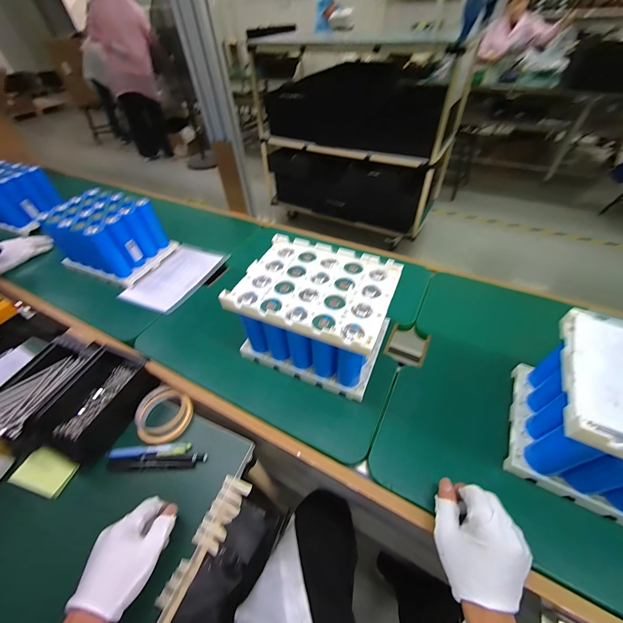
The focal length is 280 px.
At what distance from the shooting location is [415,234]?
1996mm

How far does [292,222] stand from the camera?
2.496 metres

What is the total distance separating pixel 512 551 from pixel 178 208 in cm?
97.5

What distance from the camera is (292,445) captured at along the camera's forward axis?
44.5cm

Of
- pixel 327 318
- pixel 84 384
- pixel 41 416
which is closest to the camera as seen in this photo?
pixel 327 318

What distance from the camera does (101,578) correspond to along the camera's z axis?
0.305m

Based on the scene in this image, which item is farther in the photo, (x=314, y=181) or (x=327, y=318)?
(x=314, y=181)

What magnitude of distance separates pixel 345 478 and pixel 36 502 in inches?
19.04

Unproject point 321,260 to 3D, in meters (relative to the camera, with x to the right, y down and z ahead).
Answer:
(0.017, -0.088, 0.489)

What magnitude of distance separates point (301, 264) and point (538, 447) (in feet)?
1.383

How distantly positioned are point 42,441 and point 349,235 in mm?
2119

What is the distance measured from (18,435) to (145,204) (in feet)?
1.689

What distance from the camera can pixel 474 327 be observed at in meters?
0.642

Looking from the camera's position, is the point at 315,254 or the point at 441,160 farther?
the point at 441,160

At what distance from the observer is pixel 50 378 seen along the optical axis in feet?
1.695

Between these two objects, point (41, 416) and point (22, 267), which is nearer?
point (41, 416)

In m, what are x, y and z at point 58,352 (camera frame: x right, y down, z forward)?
(-0.496, 0.081, 0.551)

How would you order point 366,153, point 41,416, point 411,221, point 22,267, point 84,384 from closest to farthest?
point 41,416
point 84,384
point 22,267
point 366,153
point 411,221

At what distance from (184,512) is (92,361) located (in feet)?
1.032

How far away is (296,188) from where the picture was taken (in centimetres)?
224.9

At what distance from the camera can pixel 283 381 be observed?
50.5cm

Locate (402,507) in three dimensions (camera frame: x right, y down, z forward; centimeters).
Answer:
(12.3, 26.3, 37.8)

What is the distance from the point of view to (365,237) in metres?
2.197
